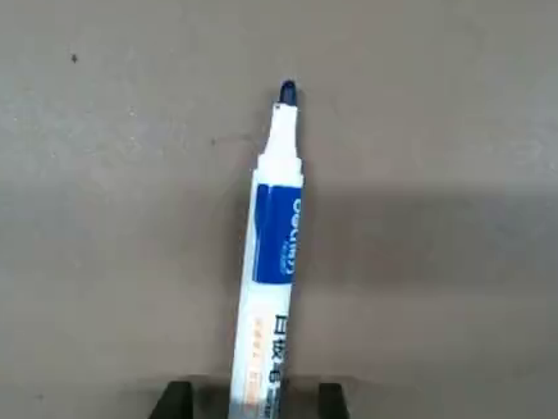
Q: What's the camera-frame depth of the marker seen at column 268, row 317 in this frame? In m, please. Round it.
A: 0.14 m
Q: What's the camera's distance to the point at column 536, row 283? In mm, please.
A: 157 mm
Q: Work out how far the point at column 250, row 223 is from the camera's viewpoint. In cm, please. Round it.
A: 14 cm
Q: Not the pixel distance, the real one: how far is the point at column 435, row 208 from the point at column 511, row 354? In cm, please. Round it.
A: 5 cm
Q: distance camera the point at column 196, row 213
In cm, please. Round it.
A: 16 cm
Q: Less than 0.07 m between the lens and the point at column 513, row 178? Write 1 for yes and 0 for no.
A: 0
